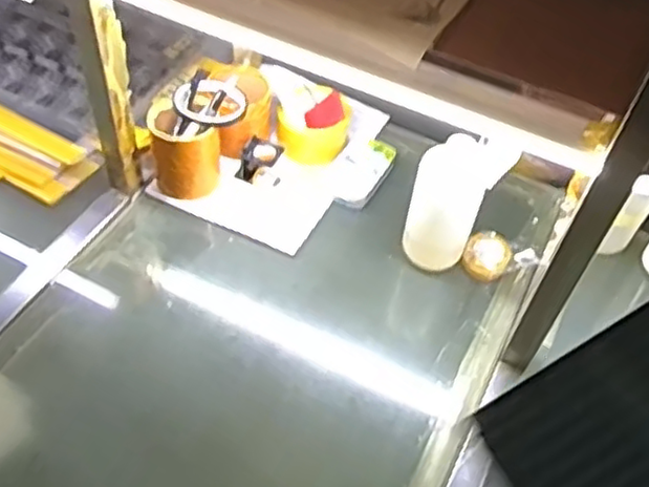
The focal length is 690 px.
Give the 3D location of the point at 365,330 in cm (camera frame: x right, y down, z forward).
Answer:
(4.6, 9.6, 77.0)

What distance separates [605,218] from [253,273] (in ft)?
1.346

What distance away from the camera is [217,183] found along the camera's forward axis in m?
0.876

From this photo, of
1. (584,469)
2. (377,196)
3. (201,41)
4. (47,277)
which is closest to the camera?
(584,469)

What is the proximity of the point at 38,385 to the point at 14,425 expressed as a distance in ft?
0.143

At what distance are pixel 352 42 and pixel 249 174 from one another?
0.332 metres

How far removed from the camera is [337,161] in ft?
2.945

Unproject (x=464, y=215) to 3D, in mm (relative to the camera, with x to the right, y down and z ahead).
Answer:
(156, -31, 766)

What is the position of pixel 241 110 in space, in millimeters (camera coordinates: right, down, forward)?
(-101, -161, 841)

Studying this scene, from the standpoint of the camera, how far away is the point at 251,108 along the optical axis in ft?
2.800

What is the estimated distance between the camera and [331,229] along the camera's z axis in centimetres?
85.9

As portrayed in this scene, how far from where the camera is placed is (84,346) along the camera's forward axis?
28.61 inches

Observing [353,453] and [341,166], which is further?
[341,166]

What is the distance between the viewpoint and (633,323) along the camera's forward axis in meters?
0.444

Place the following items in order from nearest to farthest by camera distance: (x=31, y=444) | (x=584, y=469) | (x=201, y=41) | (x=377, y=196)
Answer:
1. (x=584, y=469)
2. (x=31, y=444)
3. (x=377, y=196)
4. (x=201, y=41)

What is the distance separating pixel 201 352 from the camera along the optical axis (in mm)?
724

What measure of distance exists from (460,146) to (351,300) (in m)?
0.214

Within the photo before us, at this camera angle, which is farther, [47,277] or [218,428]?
[47,277]

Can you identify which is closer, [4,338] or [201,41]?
[4,338]

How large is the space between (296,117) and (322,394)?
384mm

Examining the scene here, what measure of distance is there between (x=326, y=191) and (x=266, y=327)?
0.703ft

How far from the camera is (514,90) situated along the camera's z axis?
1.903 ft

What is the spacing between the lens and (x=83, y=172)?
88.2 centimetres
